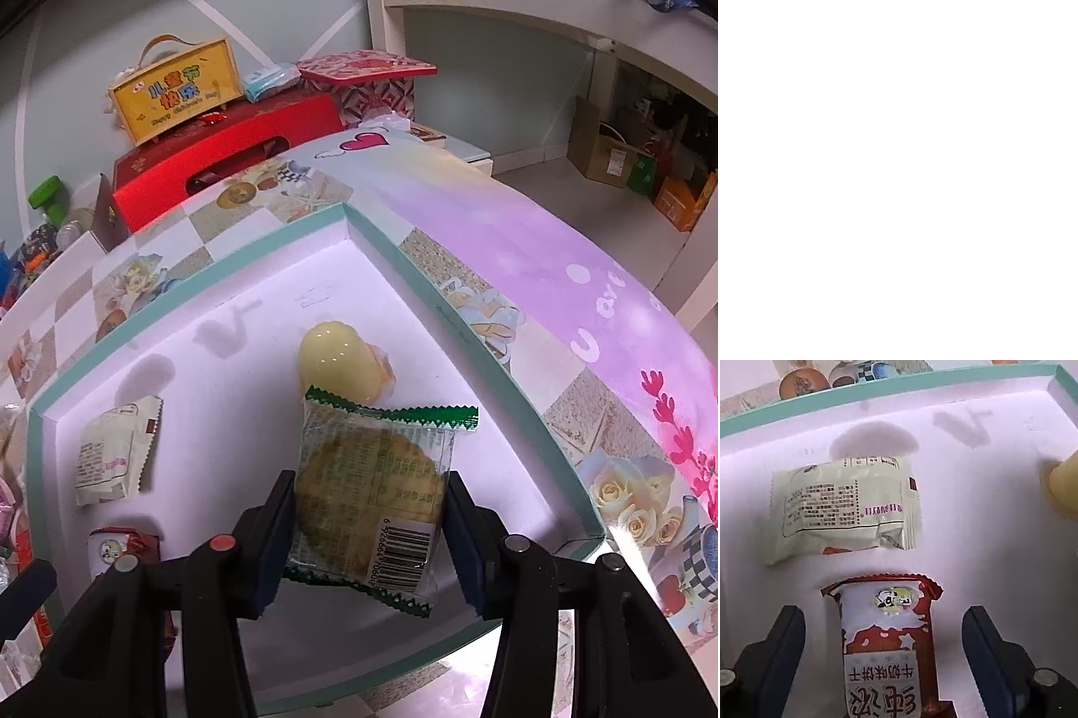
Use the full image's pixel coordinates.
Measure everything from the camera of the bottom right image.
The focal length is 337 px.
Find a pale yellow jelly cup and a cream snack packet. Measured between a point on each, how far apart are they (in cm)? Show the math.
Pale yellow jelly cup: pixel (1074, 480), depth ~ 18.5 cm
Cream snack packet: pixel (843, 510), depth ~ 17.6 cm
Gap across the image ~ 14.3 cm
Depth gap = 18.5 - 17.6 = 0.9 cm
Distance = sqrt(gap across the image**2 + depth gap**2) = sqrt(14.3**2 + 0.9**2) = 14.3 cm
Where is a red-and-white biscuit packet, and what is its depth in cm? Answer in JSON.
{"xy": [887, 663], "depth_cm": 13.5}
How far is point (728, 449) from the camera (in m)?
0.21
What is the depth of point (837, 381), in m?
0.25
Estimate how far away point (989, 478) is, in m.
0.21
